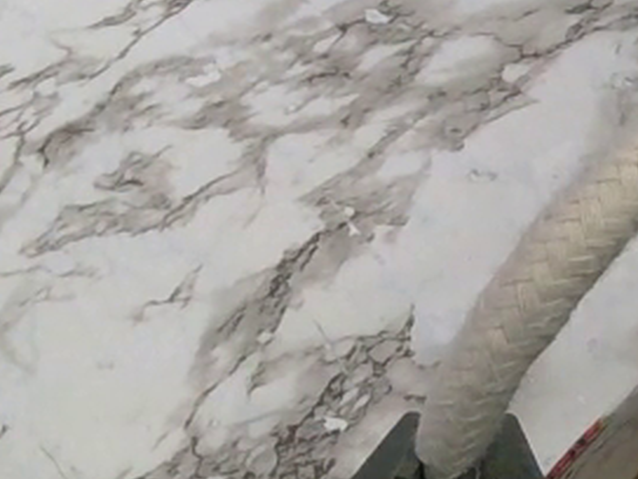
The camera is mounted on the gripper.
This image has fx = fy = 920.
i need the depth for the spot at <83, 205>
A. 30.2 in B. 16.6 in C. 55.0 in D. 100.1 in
B.

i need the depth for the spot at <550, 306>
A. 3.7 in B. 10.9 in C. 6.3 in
A.

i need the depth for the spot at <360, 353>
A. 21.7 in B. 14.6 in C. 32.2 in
B.

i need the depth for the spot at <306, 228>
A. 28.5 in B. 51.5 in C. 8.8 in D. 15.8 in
D.

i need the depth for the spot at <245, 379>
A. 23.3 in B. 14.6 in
B.

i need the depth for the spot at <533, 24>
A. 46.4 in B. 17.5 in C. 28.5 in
B.

